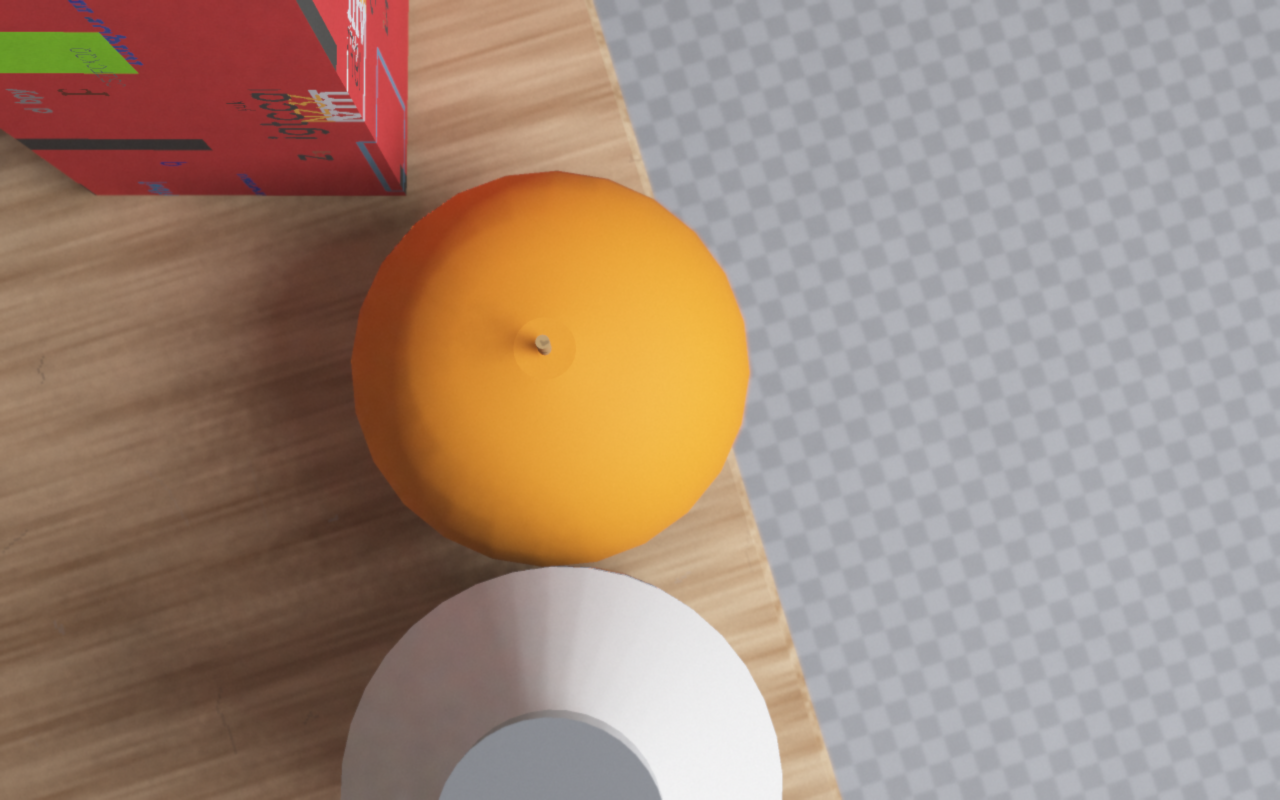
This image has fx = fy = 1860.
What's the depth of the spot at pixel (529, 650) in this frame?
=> About 27.1 centimetres.
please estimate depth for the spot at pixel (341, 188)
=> About 40.4 centimetres.
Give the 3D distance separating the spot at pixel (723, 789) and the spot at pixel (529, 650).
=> About 3.5 centimetres.
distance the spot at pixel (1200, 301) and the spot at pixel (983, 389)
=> About 15.6 centimetres.
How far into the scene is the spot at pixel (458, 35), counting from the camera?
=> About 41.6 centimetres.
